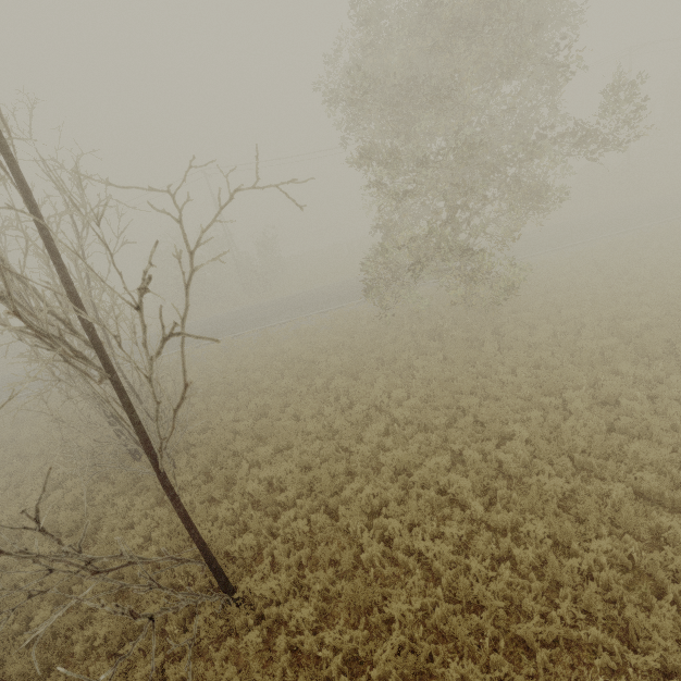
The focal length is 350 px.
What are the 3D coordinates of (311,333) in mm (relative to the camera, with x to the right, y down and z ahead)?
(-1676, -385, 20053)

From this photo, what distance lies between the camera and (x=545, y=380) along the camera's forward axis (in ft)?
36.1

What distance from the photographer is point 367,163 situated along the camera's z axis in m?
12.5

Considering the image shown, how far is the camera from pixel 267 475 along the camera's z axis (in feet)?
33.6

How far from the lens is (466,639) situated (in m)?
5.84

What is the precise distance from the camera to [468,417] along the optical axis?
9.99 m

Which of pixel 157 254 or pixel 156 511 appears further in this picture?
pixel 157 254

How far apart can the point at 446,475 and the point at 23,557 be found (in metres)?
7.97

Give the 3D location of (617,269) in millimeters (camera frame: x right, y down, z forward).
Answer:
(13682, -3505, 17329)

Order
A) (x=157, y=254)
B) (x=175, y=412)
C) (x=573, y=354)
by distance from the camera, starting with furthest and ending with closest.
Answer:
(x=157, y=254), (x=573, y=354), (x=175, y=412)

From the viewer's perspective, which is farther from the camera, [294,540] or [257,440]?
[257,440]

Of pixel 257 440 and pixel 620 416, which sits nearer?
pixel 620 416

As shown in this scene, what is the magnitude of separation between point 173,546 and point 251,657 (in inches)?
128

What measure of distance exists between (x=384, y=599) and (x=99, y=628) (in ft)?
18.8

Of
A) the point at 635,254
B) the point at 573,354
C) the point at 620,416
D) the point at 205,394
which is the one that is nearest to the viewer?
the point at 620,416

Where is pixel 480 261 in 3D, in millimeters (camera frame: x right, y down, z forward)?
(5211, -2930, 13049)

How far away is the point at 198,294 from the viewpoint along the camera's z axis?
112 feet

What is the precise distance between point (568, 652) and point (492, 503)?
2.83m

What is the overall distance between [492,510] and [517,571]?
4.38ft

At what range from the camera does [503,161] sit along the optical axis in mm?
12474

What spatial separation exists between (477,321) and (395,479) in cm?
988
